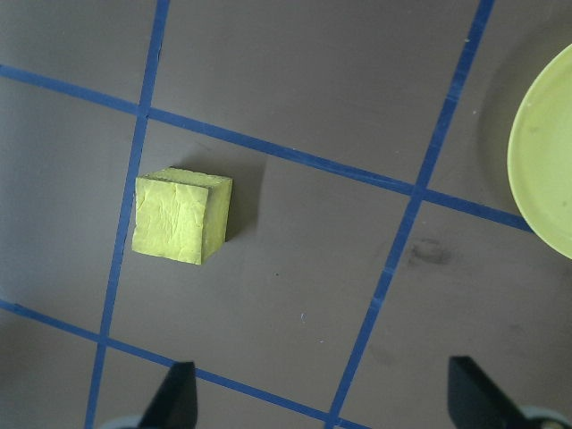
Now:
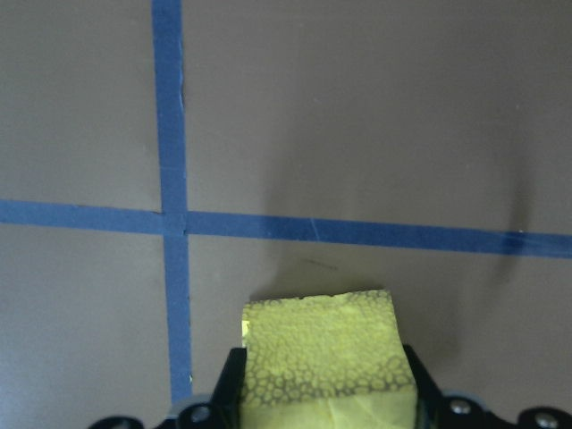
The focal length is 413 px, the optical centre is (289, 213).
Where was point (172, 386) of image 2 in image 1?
[123, 198]
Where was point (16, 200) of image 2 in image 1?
[78, 85]
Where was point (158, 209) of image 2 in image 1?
[137, 103]
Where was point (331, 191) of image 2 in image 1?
[213, 111]
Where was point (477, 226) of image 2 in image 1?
[274, 142]
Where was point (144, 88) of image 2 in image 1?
[144, 48]
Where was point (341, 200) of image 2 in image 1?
[217, 116]
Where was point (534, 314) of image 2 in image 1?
[297, 194]
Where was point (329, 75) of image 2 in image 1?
[218, 59]
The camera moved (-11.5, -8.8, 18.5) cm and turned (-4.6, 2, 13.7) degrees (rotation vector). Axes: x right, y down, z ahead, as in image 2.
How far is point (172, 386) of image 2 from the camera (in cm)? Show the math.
In image 1: (123, 198)
Lens distortion: small
Without the rotation = (123, 198) rotated by (4.6, -2, -13.7) degrees = (103, 207)
Shift in y = 207 - 386 = -179 px
Pixels from centre = 207 - 213 = -6 px
Depth = (focal length · move down - pixels from centre · move ahead) / shift = (413 · (-8.8) - (-6) · 18.5) / (-179) = (-3634.4 - (-111)) / (-179) = -3523.4 / (-179) = 19.7 cm
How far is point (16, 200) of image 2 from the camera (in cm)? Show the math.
In image 1: (78, 85)
Lens distortion: small
Without the rotation = (78, 85) rotated by (4.6, -2, -13.7) degrees = (25, 104)
Shift in y = 104 - 200 = -96 px
Pixels from centre = 104 - 213 = -109 px
Depth = (focal length · move down - pixels from centre · move ahead) / shift = (413 · (-8.8) - (-109) · 18.5) / (-96) = (-3634.4 - (-2016.5)) / (-96) = -1617.9 / (-96) = 16.9 cm
